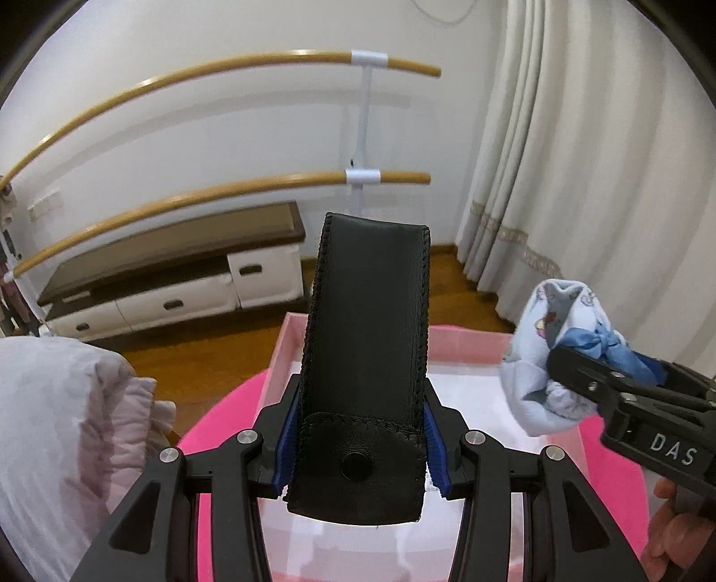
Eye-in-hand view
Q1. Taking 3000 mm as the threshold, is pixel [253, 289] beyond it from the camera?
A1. No.

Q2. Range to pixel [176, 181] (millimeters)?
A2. 1011 mm or so.

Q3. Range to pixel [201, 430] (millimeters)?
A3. About 271 mm.

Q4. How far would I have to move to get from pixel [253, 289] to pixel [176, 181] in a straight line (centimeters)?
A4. ~66 cm

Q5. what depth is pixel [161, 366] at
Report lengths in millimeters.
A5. It's roughly 1081 mm from the lens.

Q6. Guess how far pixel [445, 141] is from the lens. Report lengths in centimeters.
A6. Close to 125 cm.

